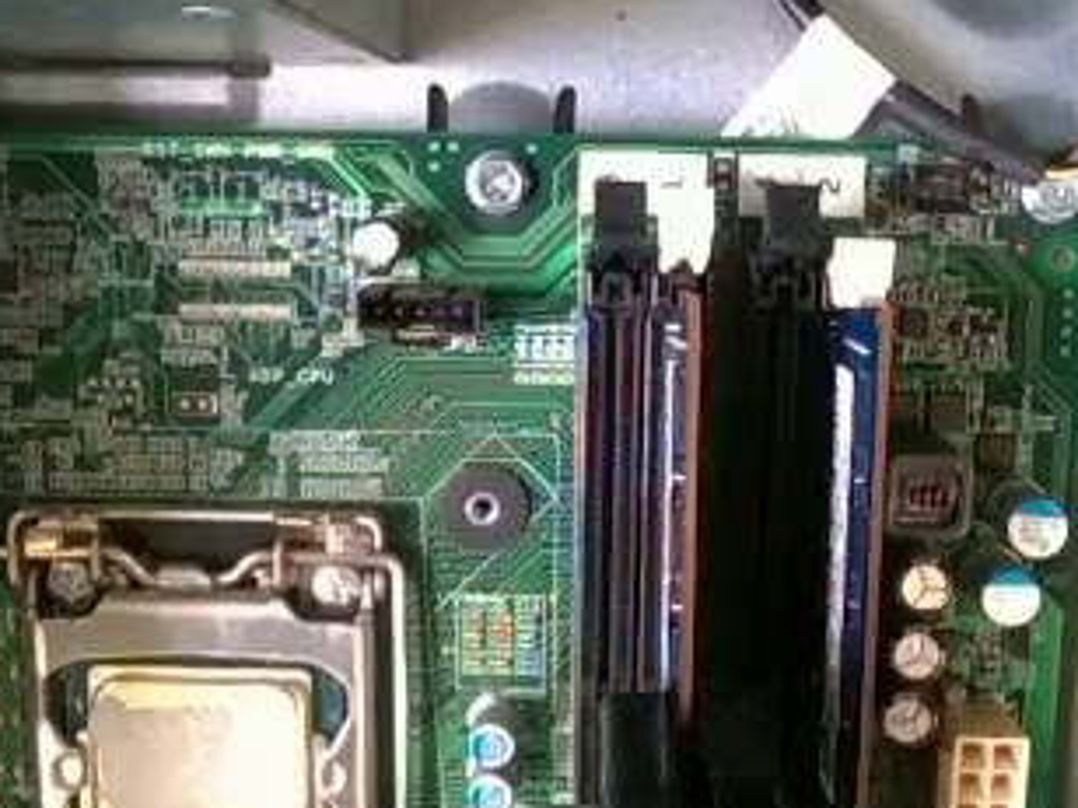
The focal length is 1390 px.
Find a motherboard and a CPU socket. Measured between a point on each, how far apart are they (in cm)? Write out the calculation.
Motherboard: pixel (8, 533), depth ~ 18.3 cm
CPU socket: pixel (218, 673), depth ~ 18.6 cm
Gap in the image plane ~ 3.3 cm
Depth gap = 18.6 - 18.3 = 0.3 cm
Straight-line distance = sqrt(gap in the image plane**2 + depth gap**2) = sqrt(3.3**2 + 0.3**2) = 3.3 cm
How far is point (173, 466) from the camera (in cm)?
18.6
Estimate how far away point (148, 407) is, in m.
0.185
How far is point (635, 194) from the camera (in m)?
0.164
